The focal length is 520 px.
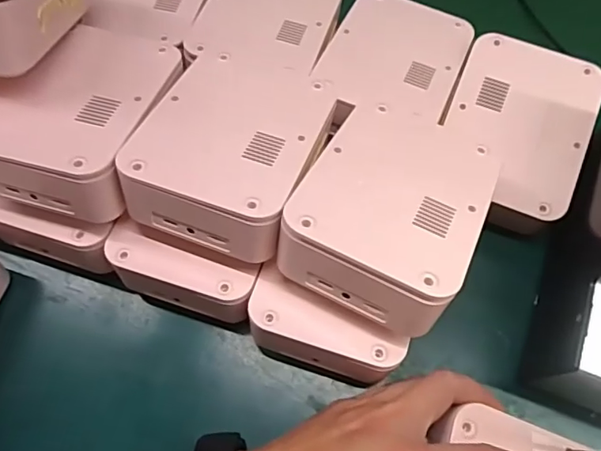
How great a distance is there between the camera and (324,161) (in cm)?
29.6

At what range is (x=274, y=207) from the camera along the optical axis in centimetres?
27.2

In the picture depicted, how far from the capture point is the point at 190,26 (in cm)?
38.8

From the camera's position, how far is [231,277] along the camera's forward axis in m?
0.320

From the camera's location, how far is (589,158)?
35.3 cm

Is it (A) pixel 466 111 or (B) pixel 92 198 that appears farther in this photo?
(A) pixel 466 111

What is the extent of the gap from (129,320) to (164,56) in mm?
183

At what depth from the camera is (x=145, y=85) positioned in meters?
0.322

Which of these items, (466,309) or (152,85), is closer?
(152,85)

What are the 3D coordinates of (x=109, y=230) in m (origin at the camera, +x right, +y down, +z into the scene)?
(-0.122, 0.003, 0.329)

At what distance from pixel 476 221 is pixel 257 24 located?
232 mm

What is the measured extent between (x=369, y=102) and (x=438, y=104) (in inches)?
2.39

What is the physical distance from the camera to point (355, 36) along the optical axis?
39.6 cm

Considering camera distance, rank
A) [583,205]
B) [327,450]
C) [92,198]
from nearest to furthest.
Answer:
[327,450] < [92,198] < [583,205]

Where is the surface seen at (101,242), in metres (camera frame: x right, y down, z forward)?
(-0.126, 0.011, 0.327)

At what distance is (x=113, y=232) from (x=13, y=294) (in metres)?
0.112

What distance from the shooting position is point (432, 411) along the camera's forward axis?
0.284 m

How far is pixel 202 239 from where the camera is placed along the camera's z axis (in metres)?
0.300

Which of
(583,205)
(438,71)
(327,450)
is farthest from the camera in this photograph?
(438,71)

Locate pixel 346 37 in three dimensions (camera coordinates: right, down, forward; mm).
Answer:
(35, -144, 395)

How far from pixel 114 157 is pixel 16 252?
142mm

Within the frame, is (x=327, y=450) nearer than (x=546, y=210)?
Yes

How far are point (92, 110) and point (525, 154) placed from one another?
28.6 cm
